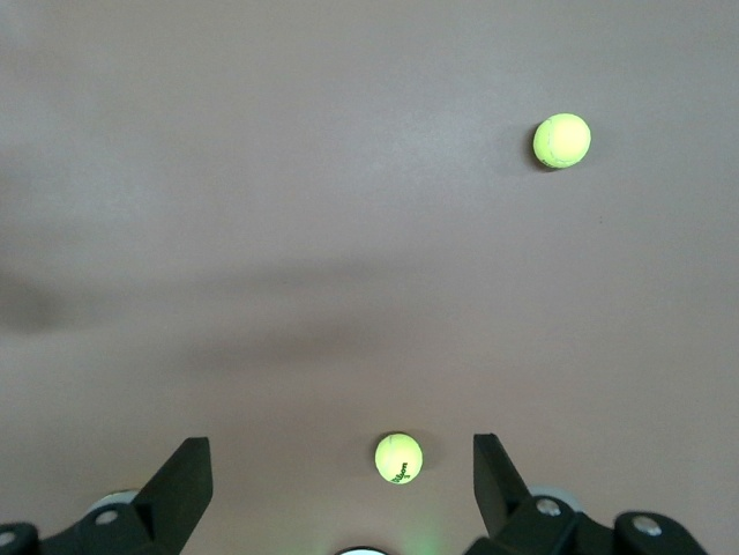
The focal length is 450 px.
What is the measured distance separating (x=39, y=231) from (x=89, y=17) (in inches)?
11.61

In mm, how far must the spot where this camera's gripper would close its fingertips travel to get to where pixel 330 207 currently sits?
478

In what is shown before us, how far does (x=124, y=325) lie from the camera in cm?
65.3

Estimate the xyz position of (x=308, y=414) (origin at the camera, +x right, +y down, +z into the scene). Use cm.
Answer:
(-9.6, 20.4, 67.6)

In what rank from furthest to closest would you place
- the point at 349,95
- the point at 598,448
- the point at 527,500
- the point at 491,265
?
the point at 598,448, the point at 491,265, the point at 349,95, the point at 527,500

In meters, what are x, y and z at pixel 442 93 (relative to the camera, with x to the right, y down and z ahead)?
(0.092, -0.243, 0.581)

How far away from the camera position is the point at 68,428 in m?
0.688

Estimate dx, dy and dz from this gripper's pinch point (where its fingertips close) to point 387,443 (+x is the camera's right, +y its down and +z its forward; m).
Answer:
(0.032, 0.178, 0.483)

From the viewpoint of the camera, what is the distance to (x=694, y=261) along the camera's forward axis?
61.8 cm

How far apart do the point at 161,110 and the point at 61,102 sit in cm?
13.4

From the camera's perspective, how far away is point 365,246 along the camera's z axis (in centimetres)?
62.3

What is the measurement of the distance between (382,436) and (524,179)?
0.427m

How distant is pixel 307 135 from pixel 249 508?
1.901 ft

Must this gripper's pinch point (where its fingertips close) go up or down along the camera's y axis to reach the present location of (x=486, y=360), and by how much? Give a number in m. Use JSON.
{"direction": "down", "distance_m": 0.058}

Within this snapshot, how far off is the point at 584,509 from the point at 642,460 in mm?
118

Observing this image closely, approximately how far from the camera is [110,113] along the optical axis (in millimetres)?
594

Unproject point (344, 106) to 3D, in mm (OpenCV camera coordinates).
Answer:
(-37, -227, 587)

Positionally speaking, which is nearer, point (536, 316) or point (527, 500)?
point (527, 500)

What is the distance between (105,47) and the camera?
0.577 meters

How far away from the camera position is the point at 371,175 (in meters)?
0.603

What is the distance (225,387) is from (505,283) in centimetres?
43.9

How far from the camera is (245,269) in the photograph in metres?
0.633

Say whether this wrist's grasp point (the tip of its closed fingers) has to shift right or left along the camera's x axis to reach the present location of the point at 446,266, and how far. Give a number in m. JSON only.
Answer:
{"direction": "right", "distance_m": 0.114}

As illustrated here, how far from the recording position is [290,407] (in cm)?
67.4

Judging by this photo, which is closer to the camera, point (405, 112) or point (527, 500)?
point (527, 500)

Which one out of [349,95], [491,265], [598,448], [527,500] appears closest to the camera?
[527,500]

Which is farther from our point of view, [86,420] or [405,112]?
[86,420]
